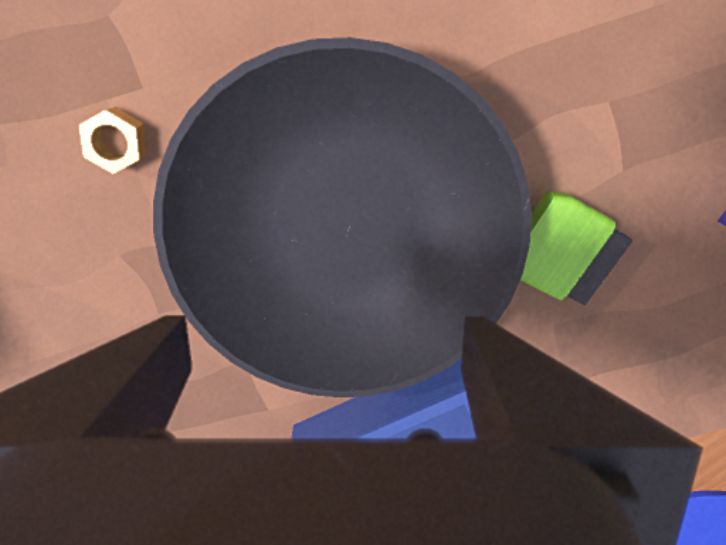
What depth would a depth sensor at the camera report for the bowl at <341, 216>?
Options: 9.2in | 5.2in
-> 9.2in
Estimate the camera's range to the plug at <570, 247>.
Options: 5.5in | 9.1in
-> 9.1in
Identify the one closer to the camera: the spot at pixel <599, 366> or the nut at <98, 146>.
Options: the nut at <98, 146> | the spot at pixel <599, 366>
-> the nut at <98, 146>
Where along the depth axis is the spot at pixel <211, 37>, counting from the camera?
Options: 4.6in | 8.3in
-> 8.3in
Looking at this photo, what's the depth of the spot at pixel <428, 161>?
Options: 8.8in | 17.2in
-> 8.8in
Check whether the distance from the camera to the spot at pixel <614, 29> is below 4in.
Options: Yes | No
-> No
From the camera, how far is the spot at pixel <91, 196>?
Options: 35.3in | 9.2in | 18.0in | 4.7in
-> 9.2in
